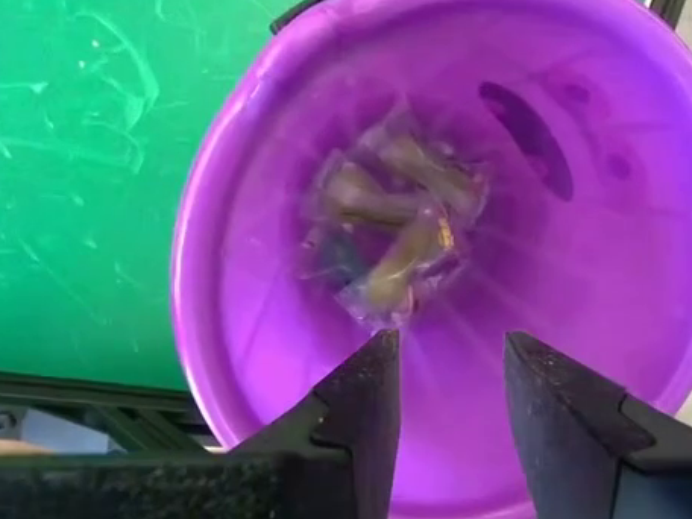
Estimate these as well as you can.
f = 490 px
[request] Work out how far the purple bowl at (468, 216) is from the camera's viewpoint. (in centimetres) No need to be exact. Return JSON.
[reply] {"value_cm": 25}
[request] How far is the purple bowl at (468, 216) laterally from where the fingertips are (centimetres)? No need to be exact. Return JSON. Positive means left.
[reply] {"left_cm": -2}
